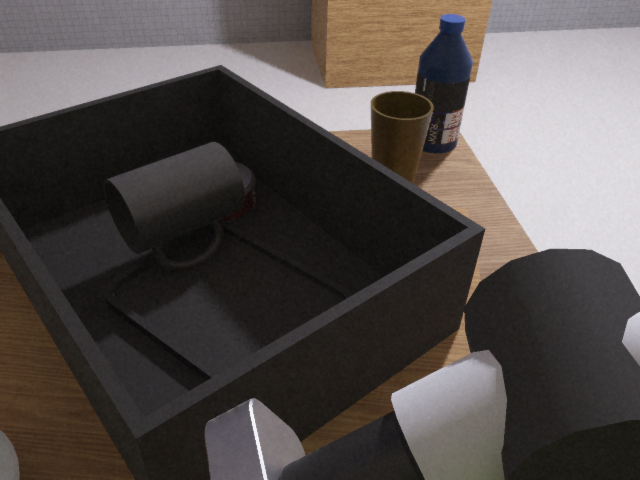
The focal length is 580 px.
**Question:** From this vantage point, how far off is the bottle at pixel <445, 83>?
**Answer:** Approximately 71.7 centimeters.

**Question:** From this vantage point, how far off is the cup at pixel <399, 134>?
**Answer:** Somewhere near 63.6 centimeters.

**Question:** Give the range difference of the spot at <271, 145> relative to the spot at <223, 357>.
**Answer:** That's about 15.9 centimeters.

